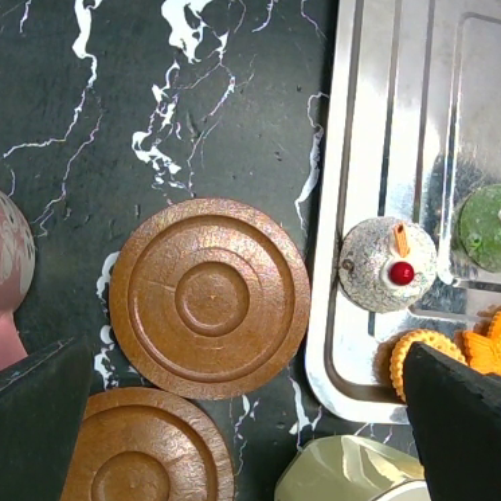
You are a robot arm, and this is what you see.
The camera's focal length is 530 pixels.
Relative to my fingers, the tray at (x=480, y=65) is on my right.
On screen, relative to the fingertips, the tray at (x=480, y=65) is higher.
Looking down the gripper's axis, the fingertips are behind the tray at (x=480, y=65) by 24.5 cm.
